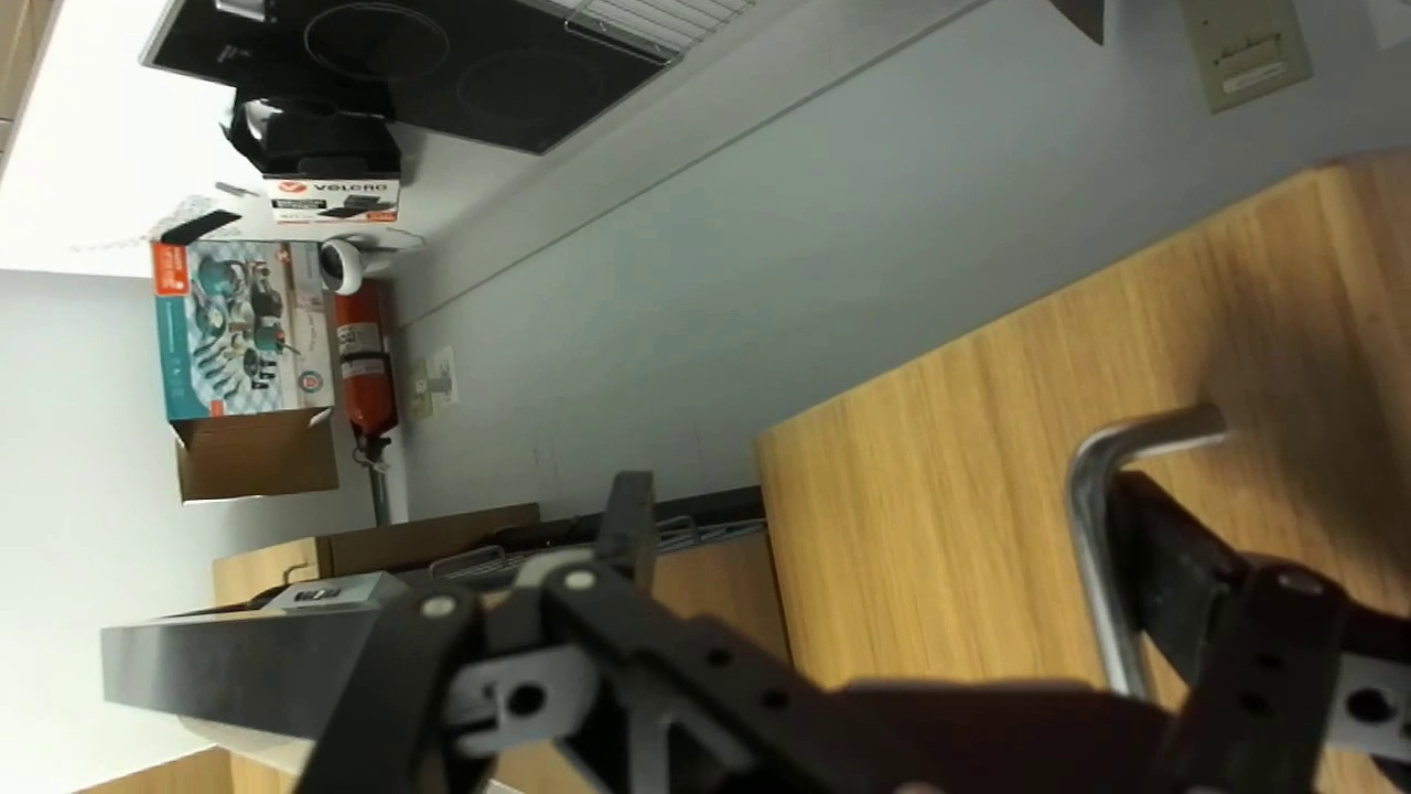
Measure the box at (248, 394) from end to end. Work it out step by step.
Physical size ~ 42.6 cm
Edge pixels: (236, 242), (256, 494)
Size in the image = sqrt((256 - 236)**2 + (494 - 242)**2) = 253 px
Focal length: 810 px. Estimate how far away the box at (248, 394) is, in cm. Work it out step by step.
Distance = focal length * physical size / size in the image = 810 * 42.6 / 253 = 136.4 cm
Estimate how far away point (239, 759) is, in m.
1.306
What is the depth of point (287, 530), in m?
1.535
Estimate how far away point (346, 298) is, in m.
1.612
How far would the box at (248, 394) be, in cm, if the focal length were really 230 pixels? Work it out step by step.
Distance = focal length * physical size / size in the image = 230 * 42.6 / 253 = 38.7 cm
